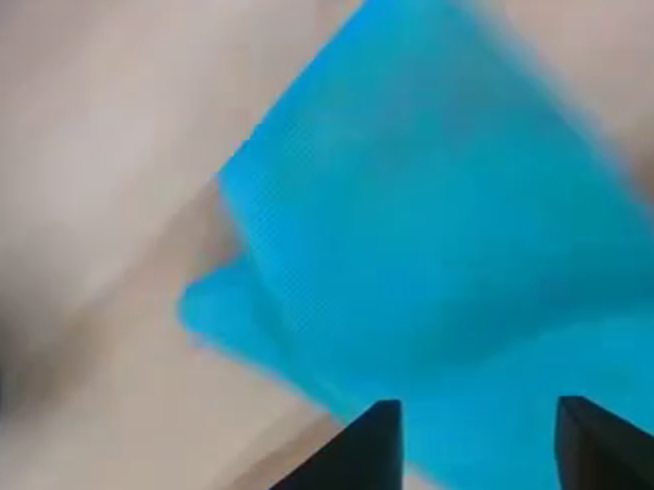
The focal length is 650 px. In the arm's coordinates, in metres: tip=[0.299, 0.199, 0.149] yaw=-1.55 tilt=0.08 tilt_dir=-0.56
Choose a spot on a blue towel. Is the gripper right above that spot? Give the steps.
Blue towel: pixel (457, 281)
Spot straight below the gripper: (431, 268)
Error right in the picture: about 0.009 m
Error up in the picture: about -0.005 m
Picture right, in the arm's axes = (cos(yaw), sin(yaw)) = (cos(-1.55), sin(-1.55)) = (0.021, -1.000)
Picture up, in the arm's axes = (-sin(yaw), cos(yaw)) = (1.000, 0.021)
Move = error right * picture right + error up * picture up = 0.009 * (0.021, -1.000) + (-0.005) * (1.000, 0.021) = (-0.005, -0.009) m
New position = tip + move = (0.299, 0.199) + (-0.005, -0.009) = (0.294, 0.190) m
Length of the move = sqrt((-0.005)^2 + (-0.009)^2) = 0.010 m
Lined up (within 0.02 m)? 0.010 < 0.02, so yes
